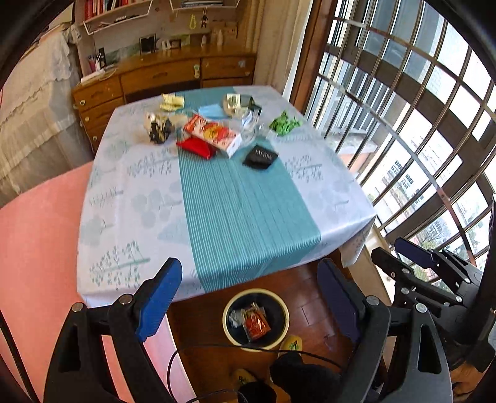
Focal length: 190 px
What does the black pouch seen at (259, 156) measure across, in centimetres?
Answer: 6.0 centimetres, roughly.
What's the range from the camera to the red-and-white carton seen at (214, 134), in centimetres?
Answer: 39.1 centimetres or so.
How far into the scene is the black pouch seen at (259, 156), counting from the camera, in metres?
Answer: Estimated at 0.416 metres.
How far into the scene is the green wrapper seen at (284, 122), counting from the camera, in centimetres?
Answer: It's roughly 46.3 centimetres from the lens.
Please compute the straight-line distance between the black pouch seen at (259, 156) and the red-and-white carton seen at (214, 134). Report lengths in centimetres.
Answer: The distance is about 11.3 centimetres.
